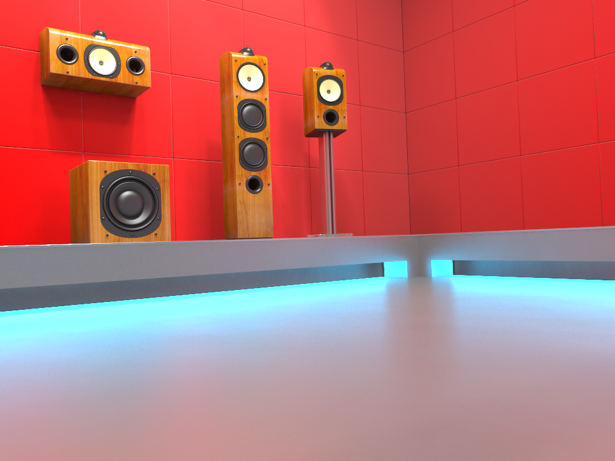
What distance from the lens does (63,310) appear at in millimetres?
2032

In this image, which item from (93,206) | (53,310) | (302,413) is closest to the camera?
(302,413)

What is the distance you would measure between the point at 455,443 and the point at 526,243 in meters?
2.25

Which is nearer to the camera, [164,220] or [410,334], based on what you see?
[410,334]

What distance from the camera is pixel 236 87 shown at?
2.82 meters

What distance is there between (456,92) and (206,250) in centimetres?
245

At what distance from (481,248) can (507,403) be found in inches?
87.6

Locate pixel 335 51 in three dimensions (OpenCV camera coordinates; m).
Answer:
(0.21, -1.31, 3.91)

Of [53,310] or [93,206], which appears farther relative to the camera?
[93,206]

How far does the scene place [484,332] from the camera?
1.26 metres

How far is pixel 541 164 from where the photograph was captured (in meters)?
3.40

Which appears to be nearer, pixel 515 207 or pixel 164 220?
pixel 164 220

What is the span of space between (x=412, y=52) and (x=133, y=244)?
9.82 ft

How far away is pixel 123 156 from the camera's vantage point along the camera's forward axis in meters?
2.96

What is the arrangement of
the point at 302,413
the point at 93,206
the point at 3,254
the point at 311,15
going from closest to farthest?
the point at 302,413 < the point at 3,254 < the point at 93,206 < the point at 311,15

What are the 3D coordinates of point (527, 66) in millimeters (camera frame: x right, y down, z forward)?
(1435, -1071, 3472)

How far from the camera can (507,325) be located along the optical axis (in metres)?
1.35

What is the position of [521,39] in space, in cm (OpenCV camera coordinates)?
(141, -126, 351)

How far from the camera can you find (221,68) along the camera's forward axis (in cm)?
298

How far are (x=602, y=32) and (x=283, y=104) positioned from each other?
1972 mm

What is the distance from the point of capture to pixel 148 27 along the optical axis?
308 cm

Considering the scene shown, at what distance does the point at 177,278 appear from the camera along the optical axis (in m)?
2.50

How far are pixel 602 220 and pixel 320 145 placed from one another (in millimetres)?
1712
